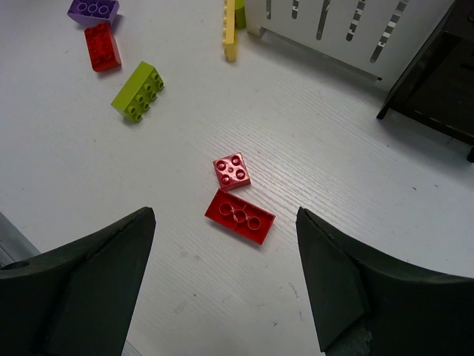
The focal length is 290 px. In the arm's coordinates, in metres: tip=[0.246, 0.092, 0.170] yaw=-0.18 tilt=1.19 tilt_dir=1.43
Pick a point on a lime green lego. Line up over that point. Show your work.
Lime green lego: pixel (132, 100)
Spot straight below the gripper: (245, 243)
Offset right in the picture ≈ -0.126 m
Offset up in the picture ≈ 0.156 m
Picture right, in the arm's axes = (cos(yaw), sin(yaw)) = (cos(-0.18), sin(-0.18)) = (0.984, -0.179)
Picture up, in the arm's axes = (-sin(yaw), cos(yaw)) = (0.179, 0.984)
Move = offset right × picture right + offset up × picture up = -0.126 × (0.984, -0.179) + 0.156 × (0.179, 0.984) = (-0.096, 0.176) m
Target = tip + move = (0.246, 0.092) + (-0.096, 0.176) = (0.150, 0.268) m
Distance to move = √((-0.096)² + 0.176²) = 0.200 m
Lined up before the move (within 0.02 m)? 0.200 ≥ 0.02, so no
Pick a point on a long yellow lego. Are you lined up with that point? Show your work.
Long yellow lego: pixel (229, 42)
Spot straight below the gripper: (245, 243)
Offset right in the picture ≈ -0.015 m
Offset up in the picture ≈ 0.222 m
Picture right, in the arm's axes = (cos(yaw), sin(yaw)) = (cos(-0.18), sin(-0.18)) = (0.984, -0.179)
Picture up, in the arm's axes = (-sin(yaw), cos(yaw)) = (0.179, 0.984)
Move = offset right × picture right + offset up × picture up = -0.015 × (0.984, -0.179) + 0.222 × (0.179, 0.984) = (0.025, 0.221) m
Target = tip + move = (0.246, 0.092) + (0.025, 0.221) = (0.271, 0.313) m
Distance to move = √(0.025² + 0.221²) = 0.222 m
Lined up (within 0.02 m)? 0.222 ≥ 0.02, so no
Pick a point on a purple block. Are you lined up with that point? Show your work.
Purple block: pixel (87, 12)
Spot straight below the gripper: (245, 243)
Offset right in the picture ≈ -0.211 m
Offset up in the picture ≈ 0.302 m
Picture right, in the arm's axes = (cos(yaw), sin(yaw)) = (cos(-0.18), sin(-0.18)) = (0.984, -0.179)
Picture up, in the arm's axes = (-sin(yaw), cos(yaw)) = (0.179, 0.984)
Move = offset right × picture right + offset up × picture up = -0.211 × (0.984, -0.179) + 0.302 × (0.179, 0.984) = (-0.154, 0.335) m
Target = tip + move = (0.246, 0.092) + (-0.154, 0.335) = (0.092, 0.427) m
Distance to move = √((-0.154)² + 0.335²) = 0.369 m
Lined up (within 0.02 m)? 0.369 ≥ 0.02, so no
